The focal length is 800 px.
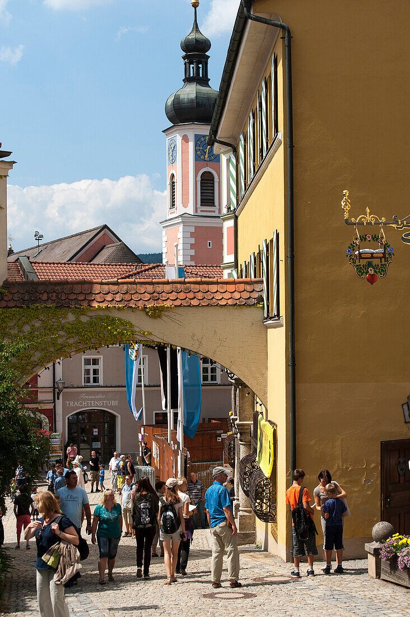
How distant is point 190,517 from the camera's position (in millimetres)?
12469

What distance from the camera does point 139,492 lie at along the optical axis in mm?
11484

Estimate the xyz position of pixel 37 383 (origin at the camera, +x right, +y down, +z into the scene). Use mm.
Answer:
(-8442, 3791, 40312)

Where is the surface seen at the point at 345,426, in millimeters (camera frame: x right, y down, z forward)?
(2301, 1917, 13086)

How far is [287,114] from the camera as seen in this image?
42.5 feet

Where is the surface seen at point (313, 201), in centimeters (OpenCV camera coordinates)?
(177, -174, 1303)

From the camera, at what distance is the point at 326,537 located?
1125cm

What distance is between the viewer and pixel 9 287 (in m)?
14.8

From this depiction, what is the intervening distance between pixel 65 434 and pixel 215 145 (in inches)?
880

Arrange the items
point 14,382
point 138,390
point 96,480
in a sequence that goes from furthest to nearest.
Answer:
1. point 138,390
2. point 96,480
3. point 14,382

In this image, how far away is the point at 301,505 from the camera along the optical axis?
37.2 feet

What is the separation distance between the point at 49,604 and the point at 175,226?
47.2 meters

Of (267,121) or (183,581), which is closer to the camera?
(183,581)

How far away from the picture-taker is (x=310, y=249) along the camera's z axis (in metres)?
13.0

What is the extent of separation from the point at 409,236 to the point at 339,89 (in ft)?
8.74

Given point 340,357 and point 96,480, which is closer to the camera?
point 340,357

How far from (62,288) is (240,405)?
546cm

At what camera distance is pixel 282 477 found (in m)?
13.3

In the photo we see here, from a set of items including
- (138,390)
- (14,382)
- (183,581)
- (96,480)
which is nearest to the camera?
(183,581)

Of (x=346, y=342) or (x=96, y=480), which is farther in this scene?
(x=96, y=480)

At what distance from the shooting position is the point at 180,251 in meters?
53.4

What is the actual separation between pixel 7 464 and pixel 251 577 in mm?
3835

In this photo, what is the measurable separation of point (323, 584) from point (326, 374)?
3.60 metres
